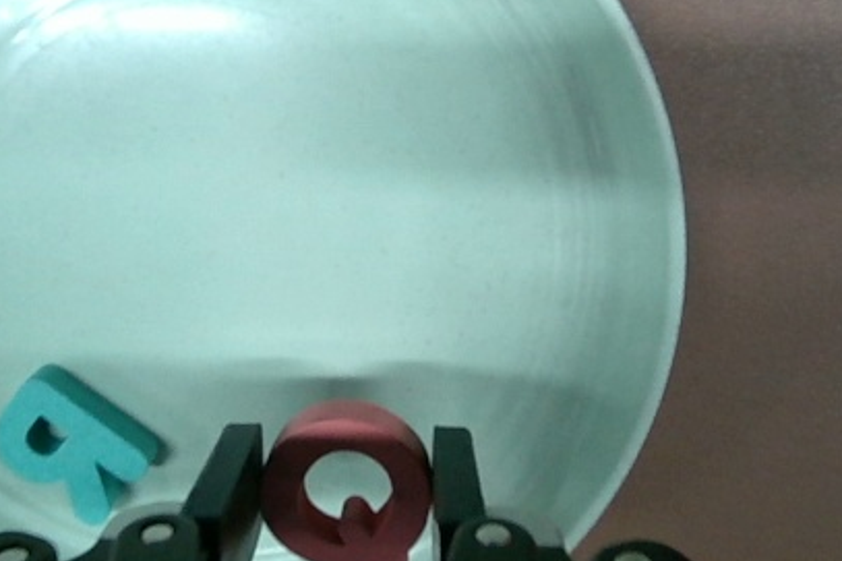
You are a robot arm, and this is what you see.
Prompt: How wide does the teal letter measure? Answer in a sentence.
Response: The teal letter is approximately 3.3 cm in width.

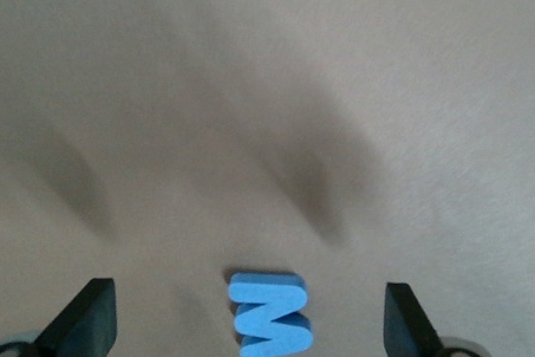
Prompt: How wide does the blue zigzag letter measure? Answer in a sentence.
Response: The blue zigzag letter is approximately 2.7 cm in width.

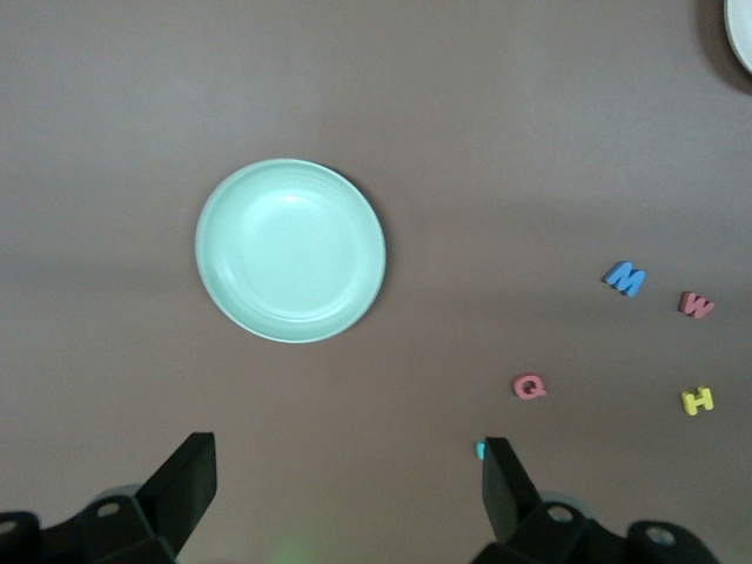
Prompt: How wide does the green plate measure? Answer in a sentence.
Response: The green plate is approximately 20.0 cm in width.

